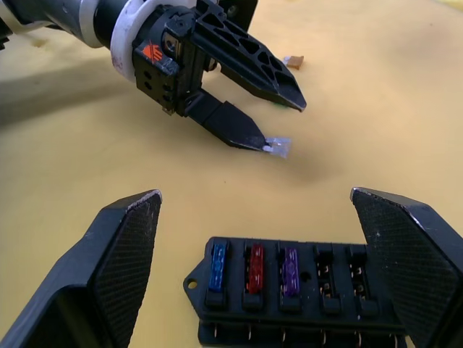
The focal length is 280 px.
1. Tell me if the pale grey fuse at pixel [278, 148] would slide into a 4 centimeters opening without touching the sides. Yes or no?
Yes
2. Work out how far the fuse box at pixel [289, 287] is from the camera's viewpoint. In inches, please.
About 4.6 inches
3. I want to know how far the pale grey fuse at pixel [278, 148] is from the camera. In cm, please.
About 20.5 centimeters
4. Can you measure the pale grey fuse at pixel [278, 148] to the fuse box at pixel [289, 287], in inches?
About 4.3 inches
